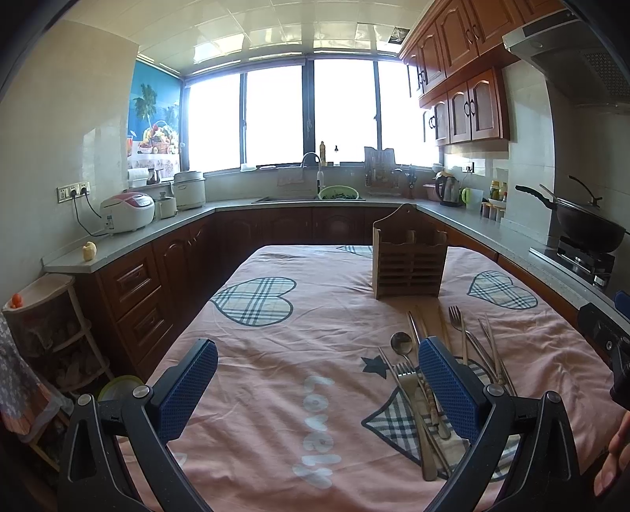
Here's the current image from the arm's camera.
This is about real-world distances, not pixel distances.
Question: Based on this photo, what's the distance between pixel x=359, y=238 and pixel x=300, y=331? Reply in plain English.
Answer: The estimated distance from pixel x=300, y=331 to pixel x=359, y=238 is 1.300 metres.

Question: For this image, determine the depth of pixel x=426, y=231. Reply in plain English.
Answer: The distance from the camera to pixel x=426, y=231 is 0.478 metres.

Question: Camera-to-pixel x=303, y=113 range? Reply in plain English.
Answer: Pixel x=303, y=113 is at a depth of 1.879 metres.

